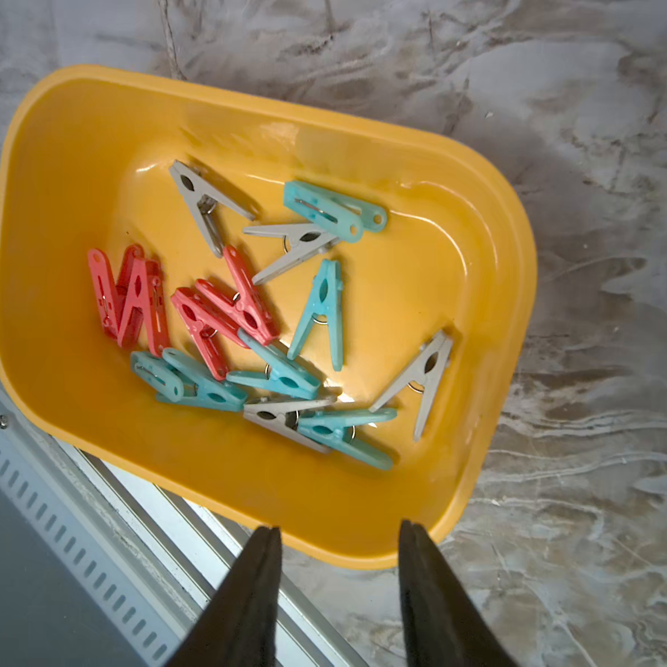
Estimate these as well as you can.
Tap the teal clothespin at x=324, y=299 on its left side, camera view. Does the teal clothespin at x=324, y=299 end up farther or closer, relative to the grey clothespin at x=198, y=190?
Farther
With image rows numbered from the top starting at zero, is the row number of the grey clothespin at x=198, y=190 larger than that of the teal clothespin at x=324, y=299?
No
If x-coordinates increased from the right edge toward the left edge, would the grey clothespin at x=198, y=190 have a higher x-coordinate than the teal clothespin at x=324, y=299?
Yes
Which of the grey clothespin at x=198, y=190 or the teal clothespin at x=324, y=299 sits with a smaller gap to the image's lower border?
The teal clothespin
